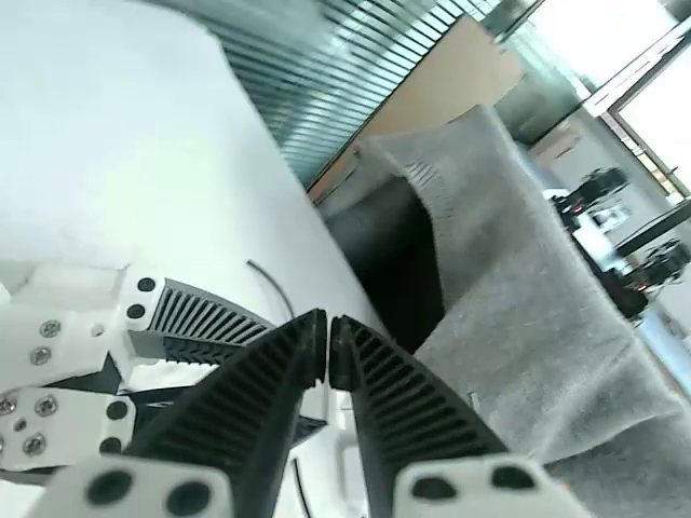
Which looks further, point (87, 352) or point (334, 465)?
point (334, 465)

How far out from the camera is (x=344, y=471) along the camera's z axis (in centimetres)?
44.7

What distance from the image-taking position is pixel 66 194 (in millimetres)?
448

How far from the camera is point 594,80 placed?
281.7 centimetres

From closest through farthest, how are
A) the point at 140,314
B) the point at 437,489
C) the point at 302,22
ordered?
the point at 437,489 < the point at 140,314 < the point at 302,22

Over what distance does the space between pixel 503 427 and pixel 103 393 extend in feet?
1.136

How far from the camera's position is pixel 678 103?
8.557ft

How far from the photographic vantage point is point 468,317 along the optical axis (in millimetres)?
458

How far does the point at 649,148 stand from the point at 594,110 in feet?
1.195

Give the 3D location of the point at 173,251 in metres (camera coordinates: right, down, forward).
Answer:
(-0.164, 0.000, 0.484)

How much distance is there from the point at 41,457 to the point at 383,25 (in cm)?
119.5

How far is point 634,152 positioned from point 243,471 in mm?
3210

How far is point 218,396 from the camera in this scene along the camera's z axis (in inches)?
3.76

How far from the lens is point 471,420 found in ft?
0.299

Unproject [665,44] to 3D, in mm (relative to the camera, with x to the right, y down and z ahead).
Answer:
(1723, -1094, 2581)

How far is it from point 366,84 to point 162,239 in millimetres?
969

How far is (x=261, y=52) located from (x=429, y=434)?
1.042 m

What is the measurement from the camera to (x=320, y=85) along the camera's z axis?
1.217 metres

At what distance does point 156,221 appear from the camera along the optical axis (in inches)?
19.45

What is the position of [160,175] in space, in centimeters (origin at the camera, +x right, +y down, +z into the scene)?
(-19.6, -8.4, 53.9)

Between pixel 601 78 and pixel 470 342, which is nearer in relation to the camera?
pixel 470 342

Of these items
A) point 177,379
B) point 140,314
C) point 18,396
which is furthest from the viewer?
point 177,379
